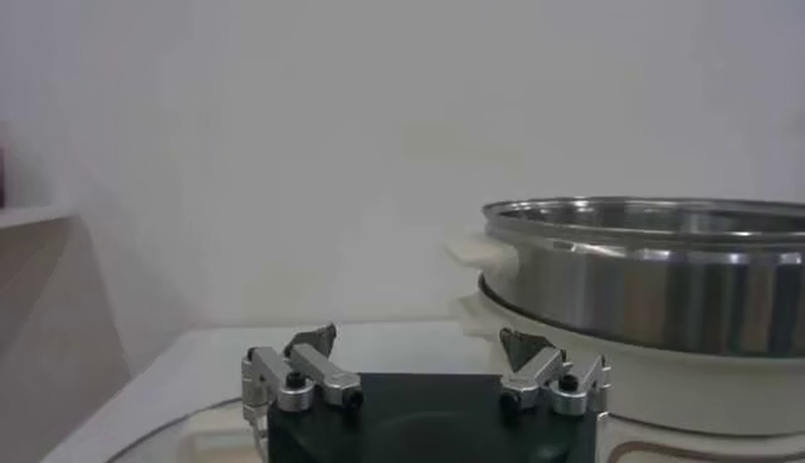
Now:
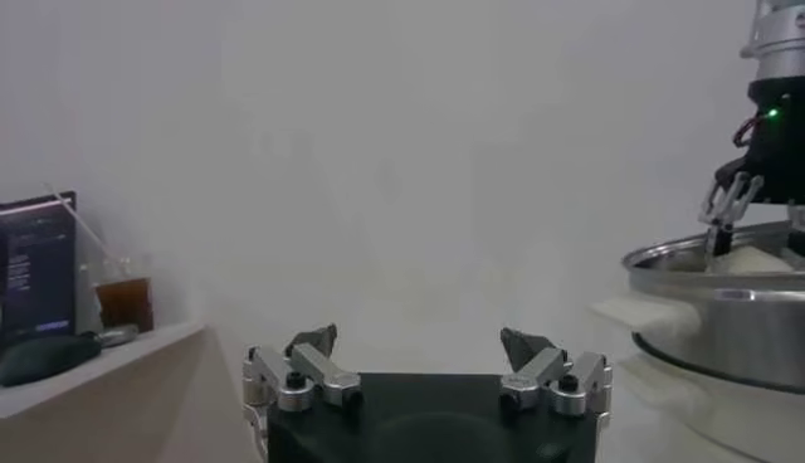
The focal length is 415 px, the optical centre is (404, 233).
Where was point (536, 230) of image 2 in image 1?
[433, 171]
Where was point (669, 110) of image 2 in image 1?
[577, 77]
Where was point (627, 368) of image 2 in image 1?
[464, 303]
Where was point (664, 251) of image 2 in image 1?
[527, 207]
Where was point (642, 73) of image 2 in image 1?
[560, 34]
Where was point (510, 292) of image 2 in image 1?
[398, 227]
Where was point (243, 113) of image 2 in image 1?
out of view
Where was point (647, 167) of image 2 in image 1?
[545, 129]
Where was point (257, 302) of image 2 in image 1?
[135, 198]
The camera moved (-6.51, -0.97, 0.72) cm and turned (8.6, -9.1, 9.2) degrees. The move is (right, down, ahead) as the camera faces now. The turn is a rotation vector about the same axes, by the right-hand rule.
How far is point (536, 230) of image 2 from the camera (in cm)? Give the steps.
Match in image 1: (433, 171)
Lens distortion: small
Without the rotation = (433, 171) rotated by (-8.6, 9.1, -9.2) degrees = (494, 224)
Shift in x = 494 - 536 = -42 px
Pixels from centre = 494 - 404 = 90 px
Depth = (focal length × move right - pixels from centre × move ahead) / shift = (415 × (-6.51) - 90 × 0.72) / (-42) = (-2701.65 - 64.8) / (-42) = -2766.45 / (-42) = 65.9 cm
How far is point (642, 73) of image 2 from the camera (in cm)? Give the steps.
Match in image 1: (560, 34)
Lens distortion: small
Without the rotation = (560, 34) rotated by (-8.6, 9.1, -9.2) degrees = (597, 68)
Shift in x = 597 - 642 = -45 px
Pixels from centre = 597 - 404 = 193 px
Depth = (focal length × move right - pixels from centre × move ahead) / shift = (415 × (-6.51) - 193 × 0.72) / (-45) = (-2701.65 - 138.96) / (-45) = -2840.61 / (-45) = 63.1 cm
